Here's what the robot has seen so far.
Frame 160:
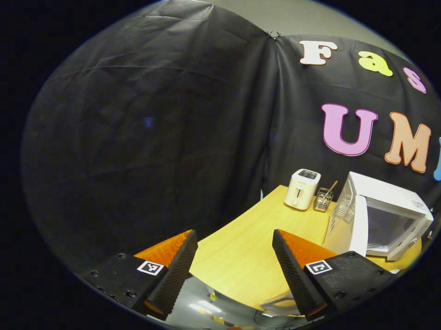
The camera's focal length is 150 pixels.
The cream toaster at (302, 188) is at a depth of 54.6cm.
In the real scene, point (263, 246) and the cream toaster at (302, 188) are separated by 32.8cm, point to point.
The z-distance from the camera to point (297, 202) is 56.2cm.
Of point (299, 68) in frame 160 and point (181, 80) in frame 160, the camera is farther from point (299, 68) in frame 160.
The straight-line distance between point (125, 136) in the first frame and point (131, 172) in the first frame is 13.4cm.
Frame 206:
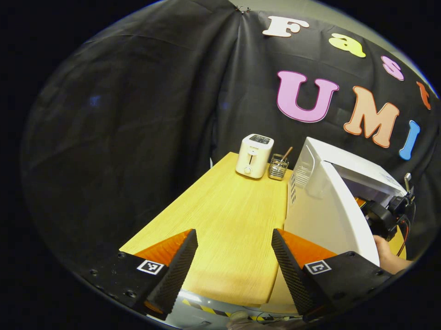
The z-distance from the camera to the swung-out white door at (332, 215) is 16.2cm.
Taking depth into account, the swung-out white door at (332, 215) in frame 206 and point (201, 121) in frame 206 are 75.3cm apart.
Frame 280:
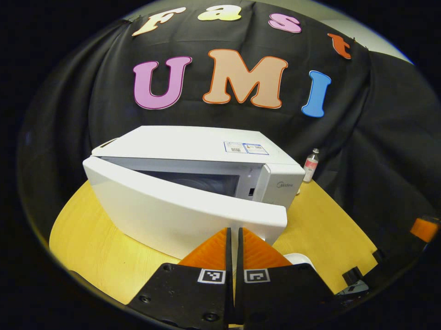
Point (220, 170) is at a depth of 23.8cm.
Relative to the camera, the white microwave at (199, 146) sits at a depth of 27.4cm.
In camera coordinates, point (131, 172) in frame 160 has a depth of 42.8cm.
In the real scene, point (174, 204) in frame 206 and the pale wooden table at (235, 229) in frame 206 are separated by 19.5cm, point to point.
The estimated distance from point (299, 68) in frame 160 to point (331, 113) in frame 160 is 42.4cm.
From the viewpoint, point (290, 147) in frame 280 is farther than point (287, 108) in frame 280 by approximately 10.5cm.
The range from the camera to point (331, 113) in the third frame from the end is 60.2cm.
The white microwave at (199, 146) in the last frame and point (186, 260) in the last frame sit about 22.6cm from each other.
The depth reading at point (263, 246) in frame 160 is 37.0cm.
